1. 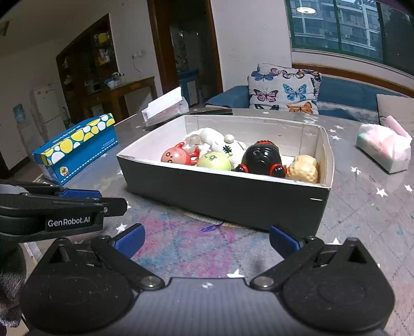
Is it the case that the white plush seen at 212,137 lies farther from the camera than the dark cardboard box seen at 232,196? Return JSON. {"answer": true}
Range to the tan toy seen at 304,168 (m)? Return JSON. {"answer_m": 0.226}
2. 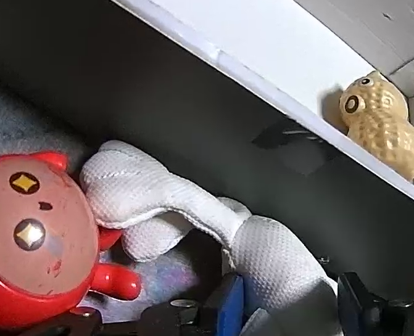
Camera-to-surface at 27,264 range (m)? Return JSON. {"answer_m": 0.104}
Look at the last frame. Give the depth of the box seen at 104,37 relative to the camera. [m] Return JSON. {"answer_m": 0.131}
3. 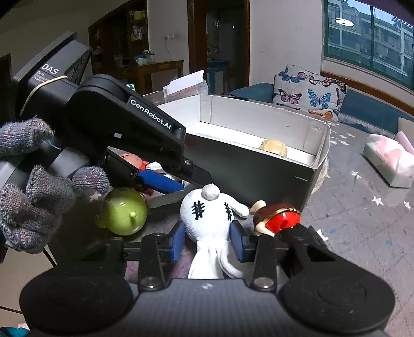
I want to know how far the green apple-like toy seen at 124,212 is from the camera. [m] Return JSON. {"answer_m": 0.173}
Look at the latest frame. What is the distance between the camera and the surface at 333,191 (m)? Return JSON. {"answer_m": 0.240}
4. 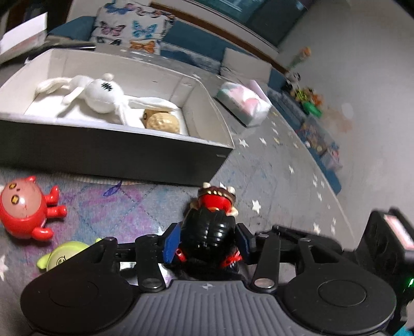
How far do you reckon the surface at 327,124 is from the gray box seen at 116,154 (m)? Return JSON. {"answer_m": 2.358}
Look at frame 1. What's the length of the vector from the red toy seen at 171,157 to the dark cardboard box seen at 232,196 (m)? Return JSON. {"answer_m": 0.128}
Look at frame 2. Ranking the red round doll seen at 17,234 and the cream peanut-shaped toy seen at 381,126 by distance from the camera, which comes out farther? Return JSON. {"answer": "cream peanut-shaped toy"}
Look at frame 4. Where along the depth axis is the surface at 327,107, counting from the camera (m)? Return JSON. {"answer_m": 1.863}
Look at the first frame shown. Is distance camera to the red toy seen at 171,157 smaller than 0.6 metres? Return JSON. {"answer": true}
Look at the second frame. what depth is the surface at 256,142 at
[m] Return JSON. {"answer_m": 0.149}
